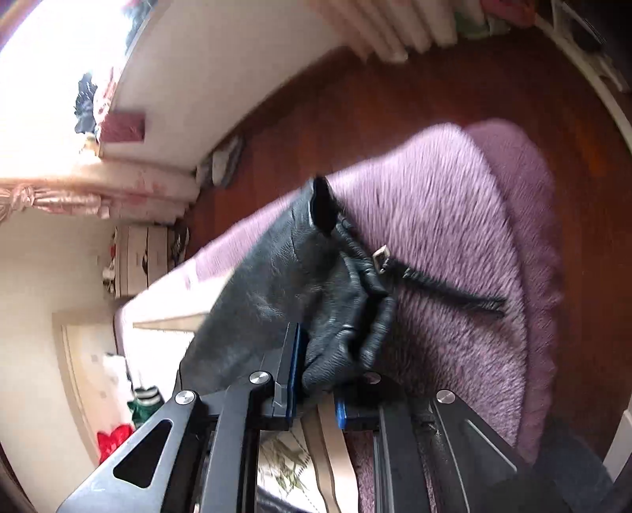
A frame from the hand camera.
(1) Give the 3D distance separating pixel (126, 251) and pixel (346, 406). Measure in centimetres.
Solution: 173.5 centimeters
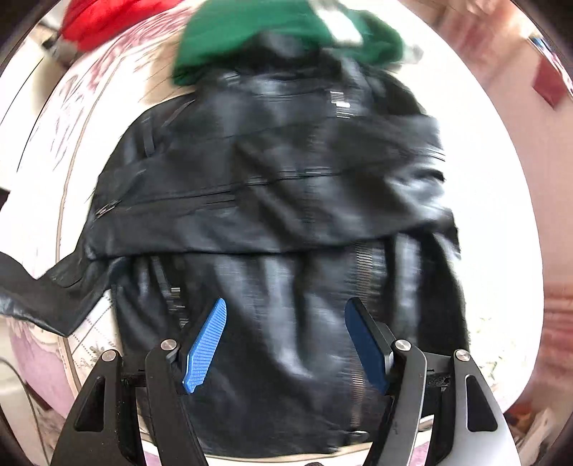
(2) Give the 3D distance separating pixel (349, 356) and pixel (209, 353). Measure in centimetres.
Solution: 9.8 centimeters
